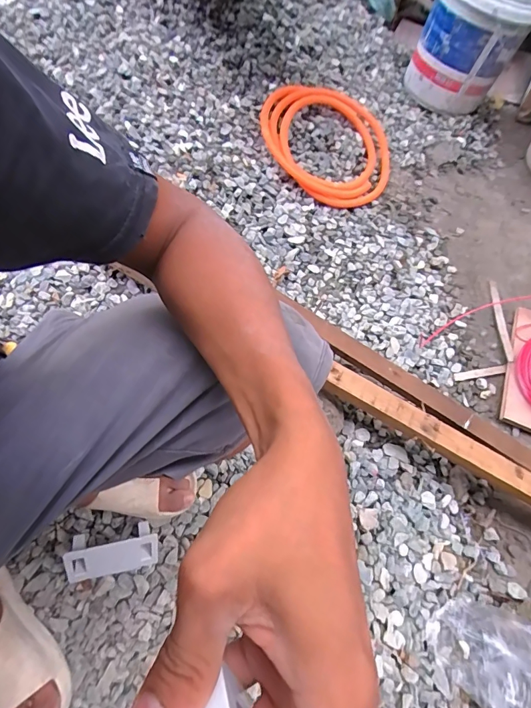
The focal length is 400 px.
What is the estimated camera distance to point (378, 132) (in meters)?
1.163

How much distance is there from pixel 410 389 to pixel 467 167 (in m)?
0.824

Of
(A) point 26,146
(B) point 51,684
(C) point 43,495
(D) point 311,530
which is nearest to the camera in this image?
(D) point 311,530

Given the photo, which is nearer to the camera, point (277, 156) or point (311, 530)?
point (311, 530)

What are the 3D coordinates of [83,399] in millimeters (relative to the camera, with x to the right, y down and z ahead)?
(-147, 37, 325)

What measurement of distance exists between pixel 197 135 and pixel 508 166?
90.9 cm

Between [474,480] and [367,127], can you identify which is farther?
[367,127]

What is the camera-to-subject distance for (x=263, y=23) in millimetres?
1155

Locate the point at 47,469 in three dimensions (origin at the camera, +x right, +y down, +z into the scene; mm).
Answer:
(-171, 91, 314)

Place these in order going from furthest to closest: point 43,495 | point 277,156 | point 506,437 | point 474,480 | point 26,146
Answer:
point 277,156
point 474,480
point 506,437
point 43,495
point 26,146

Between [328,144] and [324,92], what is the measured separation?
0.144 m

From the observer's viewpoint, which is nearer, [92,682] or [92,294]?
[92,682]

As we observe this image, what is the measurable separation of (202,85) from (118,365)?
40.18 inches

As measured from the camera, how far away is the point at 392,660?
62.1cm

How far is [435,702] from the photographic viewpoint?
1.976 feet

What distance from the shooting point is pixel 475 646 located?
645mm

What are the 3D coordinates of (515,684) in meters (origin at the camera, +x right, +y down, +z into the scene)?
(0.357, 0.471, 0.570)

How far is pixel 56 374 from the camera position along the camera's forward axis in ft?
1.132

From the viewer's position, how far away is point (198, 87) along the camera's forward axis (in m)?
1.049

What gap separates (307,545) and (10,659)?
20.91 inches

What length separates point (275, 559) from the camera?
0.137 metres

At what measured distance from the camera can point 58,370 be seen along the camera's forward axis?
35.0 cm
